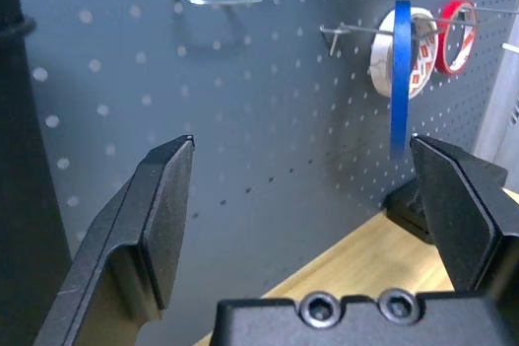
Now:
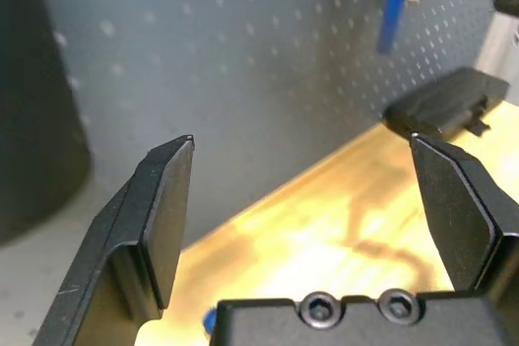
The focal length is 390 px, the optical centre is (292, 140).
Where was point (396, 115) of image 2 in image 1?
[395, 206]
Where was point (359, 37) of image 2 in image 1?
[356, 135]
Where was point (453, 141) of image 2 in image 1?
hidden
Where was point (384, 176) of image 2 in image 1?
[385, 272]
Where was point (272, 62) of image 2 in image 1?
[269, 166]
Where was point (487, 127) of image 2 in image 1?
hidden
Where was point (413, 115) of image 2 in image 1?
[412, 206]
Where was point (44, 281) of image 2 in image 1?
out of view
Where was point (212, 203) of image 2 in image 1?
[206, 308]
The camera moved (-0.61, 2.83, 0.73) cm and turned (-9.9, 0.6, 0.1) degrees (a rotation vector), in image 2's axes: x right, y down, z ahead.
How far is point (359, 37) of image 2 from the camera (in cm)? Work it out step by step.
In image 1: (356, 135)
Lens distortion: small
Corrected for the turn = (356, 135) rotated by (9.9, -0.6, -0.1) degrees = (353, 67)
Parallax in y = 67 - 37 = 30 px
Pixels from centre = 67 - 140 = -73 px
Depth = (focal length * move down - pixels from centre * move ahead) / parallax = (390 * 2.83 - (-73) * 0.73) / 30 = (1103.7 - (-53.29)) / 30 = 1156.99 / 30 = 38.6 cm
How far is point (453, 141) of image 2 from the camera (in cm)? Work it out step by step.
In image 1: hidden, so can't triangulate
Estimated depth ≈ 51.5 cm
